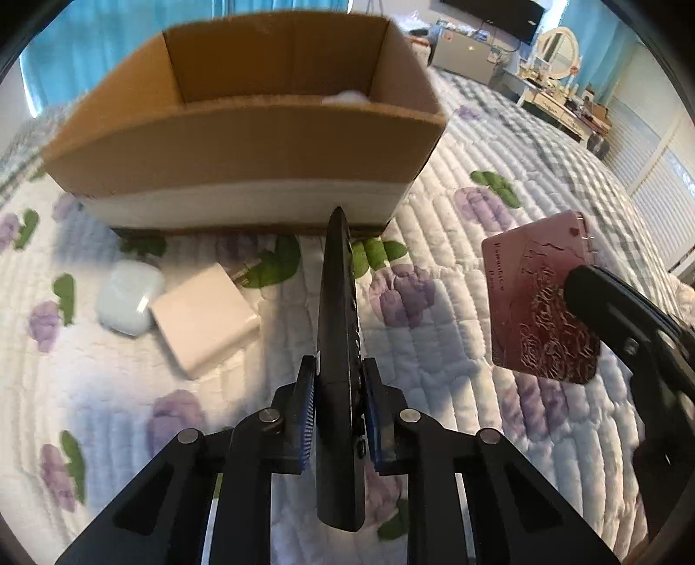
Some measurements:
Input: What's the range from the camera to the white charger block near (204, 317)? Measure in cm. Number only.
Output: 12.8
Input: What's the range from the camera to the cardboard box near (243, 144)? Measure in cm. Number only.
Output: 9.2
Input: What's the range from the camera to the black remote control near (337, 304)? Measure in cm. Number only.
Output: 11.4
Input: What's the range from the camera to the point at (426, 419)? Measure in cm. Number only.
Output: 7.5
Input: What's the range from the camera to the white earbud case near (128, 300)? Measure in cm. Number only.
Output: 12.7
